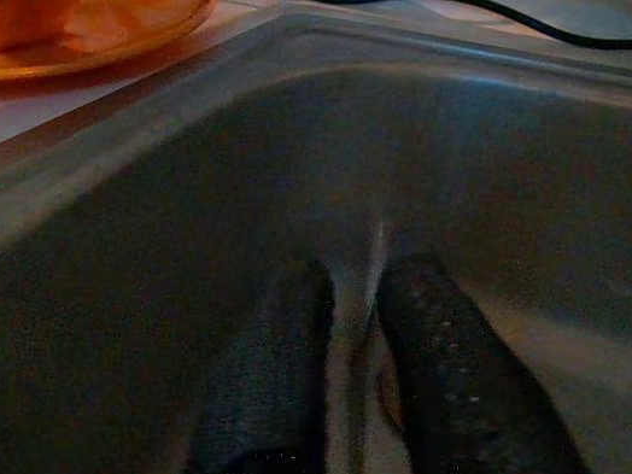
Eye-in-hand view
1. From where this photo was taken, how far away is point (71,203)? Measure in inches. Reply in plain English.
In this image, the depth of point (71,203) is roughly 5.7 inches.
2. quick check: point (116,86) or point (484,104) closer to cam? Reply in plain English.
In this photo, of point (116,86) and point (484,104), the one closer to the camera is point (116,86).
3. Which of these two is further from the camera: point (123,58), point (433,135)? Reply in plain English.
Of point (123,58) and point (433,135), the more distant from the viewpoint is point (433,135).
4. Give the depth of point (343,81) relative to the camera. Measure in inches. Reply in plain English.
The camera's distance to point (343,81) comes out to 10.1 inches.
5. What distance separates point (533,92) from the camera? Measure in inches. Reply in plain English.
Point (533,92) lies at roughly 9.9 inches from the camera.
